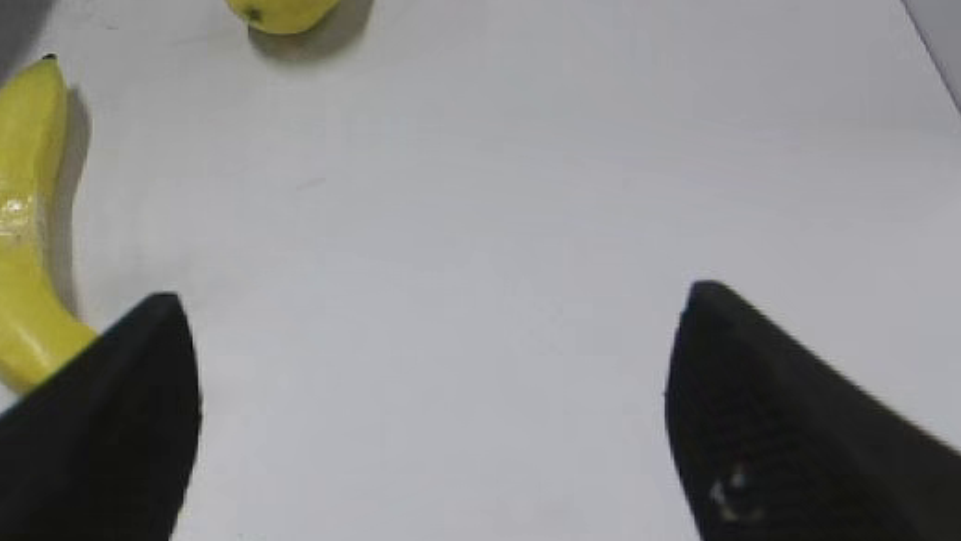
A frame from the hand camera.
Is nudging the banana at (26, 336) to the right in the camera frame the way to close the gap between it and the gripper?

yes

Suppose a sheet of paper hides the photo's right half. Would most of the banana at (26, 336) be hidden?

no

